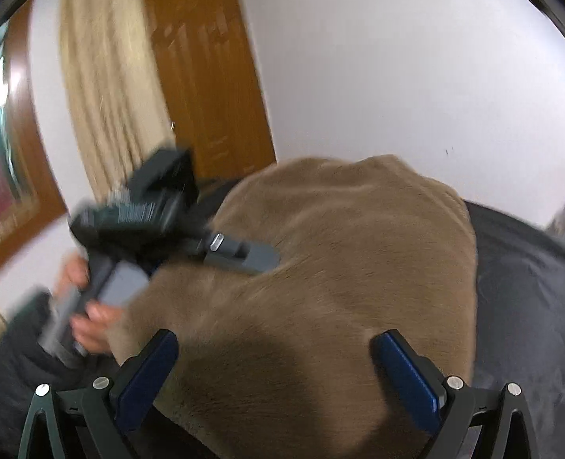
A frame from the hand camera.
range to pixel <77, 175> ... 69.5cm
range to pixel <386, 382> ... 8.3cm
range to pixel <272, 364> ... 9.4cm
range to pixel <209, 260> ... 14.2cm
